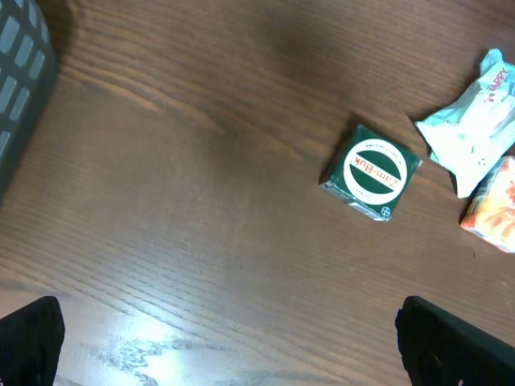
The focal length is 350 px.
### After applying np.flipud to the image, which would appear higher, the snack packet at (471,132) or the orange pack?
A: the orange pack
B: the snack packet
A: the orange pack

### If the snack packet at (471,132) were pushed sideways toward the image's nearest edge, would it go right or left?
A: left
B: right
B: right

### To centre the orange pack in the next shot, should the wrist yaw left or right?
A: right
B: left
A: right

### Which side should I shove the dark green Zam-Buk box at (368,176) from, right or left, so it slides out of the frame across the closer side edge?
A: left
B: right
A: left

